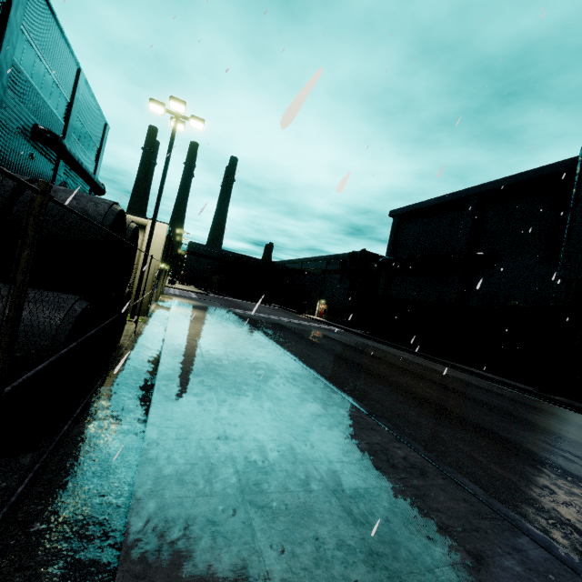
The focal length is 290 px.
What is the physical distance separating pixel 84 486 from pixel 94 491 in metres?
0.14

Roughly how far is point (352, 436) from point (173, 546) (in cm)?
398

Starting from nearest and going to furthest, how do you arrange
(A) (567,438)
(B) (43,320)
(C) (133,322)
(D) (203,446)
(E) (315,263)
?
(B) (43,320) < (D) (203,446) < (A) (567,438) < (C) (133,322) < (E) (315,263)

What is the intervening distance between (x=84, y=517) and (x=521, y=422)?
13.5 m

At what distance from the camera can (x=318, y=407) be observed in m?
7.12

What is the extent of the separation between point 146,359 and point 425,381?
1294 cm

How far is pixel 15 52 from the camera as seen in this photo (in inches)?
556

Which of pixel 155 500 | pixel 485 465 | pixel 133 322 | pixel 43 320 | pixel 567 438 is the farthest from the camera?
pixel 133 322

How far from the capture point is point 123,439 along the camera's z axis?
4484mm

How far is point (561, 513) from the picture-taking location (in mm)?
5223

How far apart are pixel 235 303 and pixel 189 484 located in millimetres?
42120

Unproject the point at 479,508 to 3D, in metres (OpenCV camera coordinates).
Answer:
(2.83, 3.27, 4.36)

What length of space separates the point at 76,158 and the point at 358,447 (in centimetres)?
2504

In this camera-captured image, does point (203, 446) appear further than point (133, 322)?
No

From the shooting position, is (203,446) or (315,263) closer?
(203,446)

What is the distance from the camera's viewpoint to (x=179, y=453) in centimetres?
415

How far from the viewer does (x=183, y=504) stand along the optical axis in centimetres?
325

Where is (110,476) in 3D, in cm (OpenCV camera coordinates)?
(-227, 233, 367)

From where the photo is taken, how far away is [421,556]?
10.6 ft

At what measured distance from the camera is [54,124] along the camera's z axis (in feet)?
61.5

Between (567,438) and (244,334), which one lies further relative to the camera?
(244,334)

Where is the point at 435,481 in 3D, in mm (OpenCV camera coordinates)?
(2411, 3186, 4867)

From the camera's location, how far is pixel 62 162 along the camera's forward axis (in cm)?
2048
